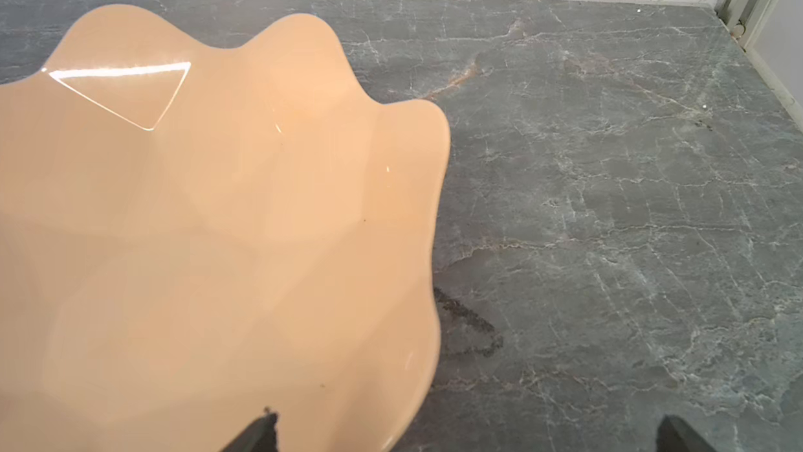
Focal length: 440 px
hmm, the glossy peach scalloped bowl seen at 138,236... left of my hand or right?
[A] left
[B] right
A
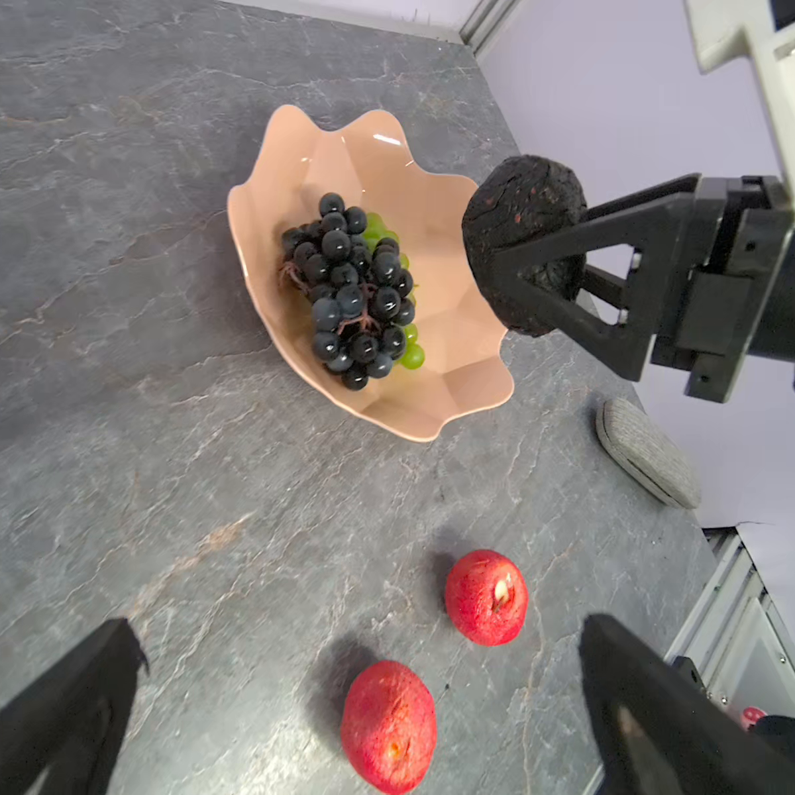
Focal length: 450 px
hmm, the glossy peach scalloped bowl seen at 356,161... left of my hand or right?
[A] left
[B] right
B
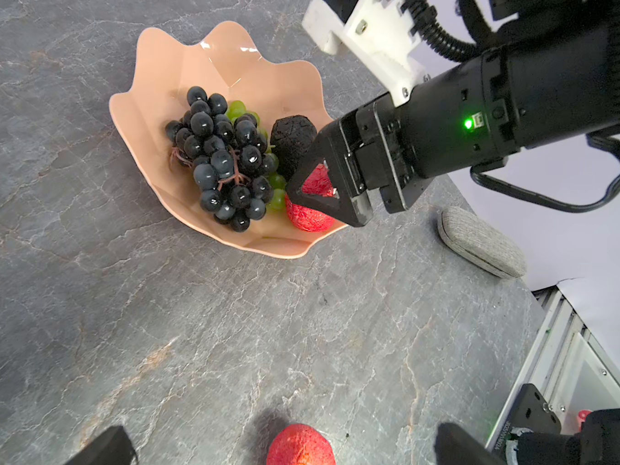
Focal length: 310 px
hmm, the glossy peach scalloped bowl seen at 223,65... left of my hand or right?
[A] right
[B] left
B
